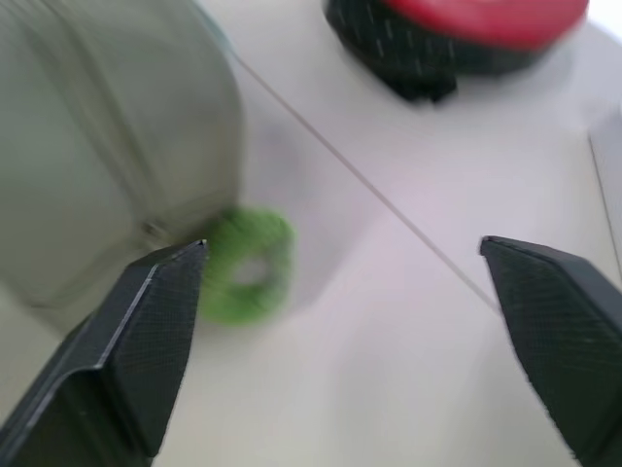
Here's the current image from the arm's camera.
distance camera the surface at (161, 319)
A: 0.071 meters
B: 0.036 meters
A
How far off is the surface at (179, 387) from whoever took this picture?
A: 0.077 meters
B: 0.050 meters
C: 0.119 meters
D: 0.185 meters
A
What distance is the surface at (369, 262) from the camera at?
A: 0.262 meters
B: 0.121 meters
A
